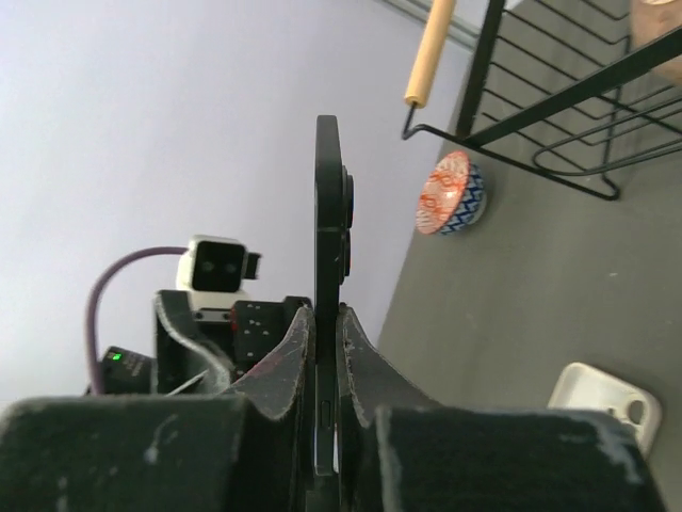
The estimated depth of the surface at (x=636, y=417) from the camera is 0.28 metres.
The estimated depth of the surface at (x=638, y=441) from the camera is 0.27 metres.
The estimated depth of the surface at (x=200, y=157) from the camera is 0.68 metres.
